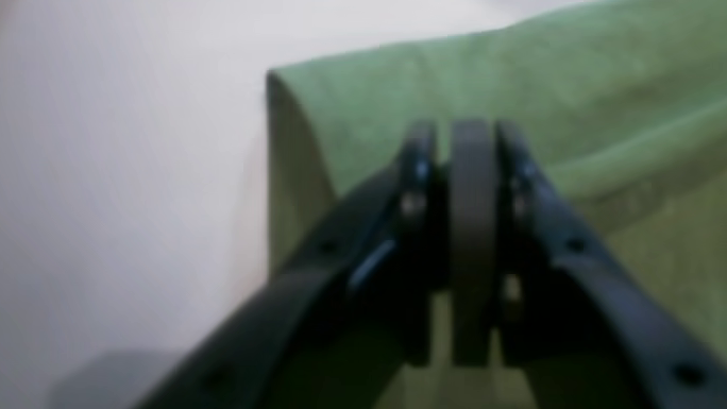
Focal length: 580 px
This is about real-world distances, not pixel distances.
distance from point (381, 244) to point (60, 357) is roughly 136 millimetres
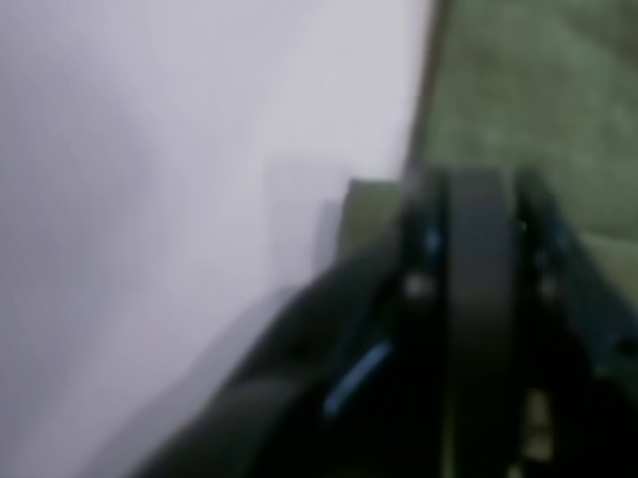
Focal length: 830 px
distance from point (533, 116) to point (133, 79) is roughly 80 millimetres
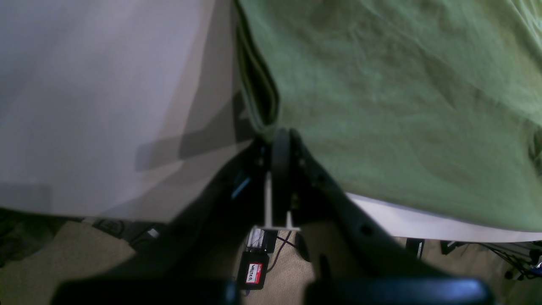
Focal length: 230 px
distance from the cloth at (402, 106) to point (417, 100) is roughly 16 millimetres
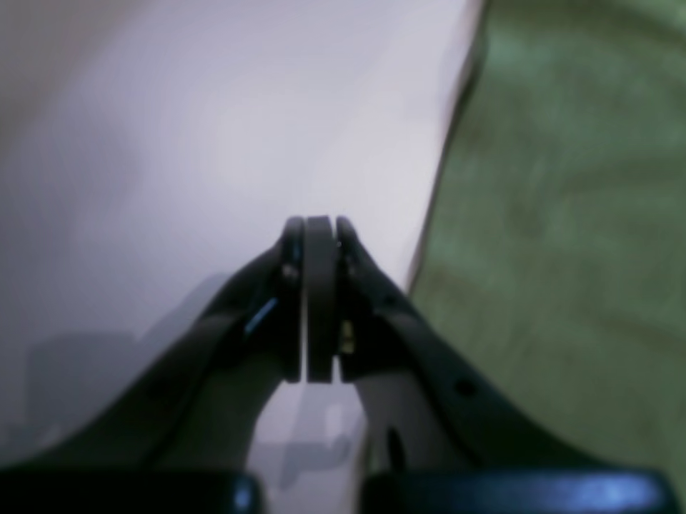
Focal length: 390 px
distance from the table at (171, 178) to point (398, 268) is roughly 123 millimetres
